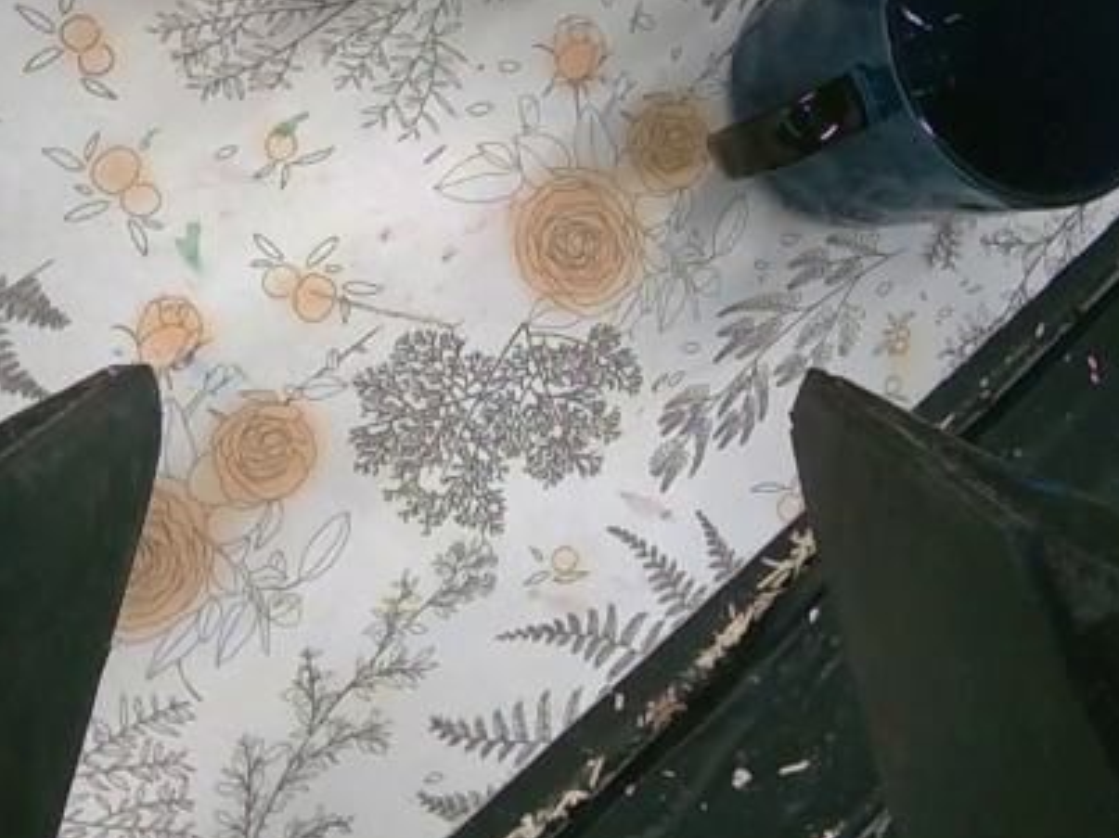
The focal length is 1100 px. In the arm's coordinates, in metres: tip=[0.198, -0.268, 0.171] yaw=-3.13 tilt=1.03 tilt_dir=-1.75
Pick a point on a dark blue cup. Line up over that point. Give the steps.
Dark blue cup: pixel (945, 68)
Spot straight below the gripper: (312, 400)
Gap right in the picture ≈ 0.184 m
Gap up in the picture ≈ 0.100 m
Picture right, in the arm's axes = (cos(yaw), sin(yaw)) = (cos(-3.13), sin(-3.13)) = (-1.000, -0.012)
Picture up, in the arm's axes = (-sin(yaw), cos(yaw)) = (0.012, -1.000)
Move = gap right * picture right + gap up * picture up = 0.184 * (-1.000, -0.012) + 0.100 * (0.012, -1.000) = (-0.183, -0.102) m
New position = tip + move = (0.198, -0.268) + (-0.183, -0.102) = (0.015, -0.370) m
Length of the move = sqrt((-0.183)^2 + (-0.102)^2) = 0.210 m
Already lined up (within 0.02 m)? 0.210 >= 0.02, so no
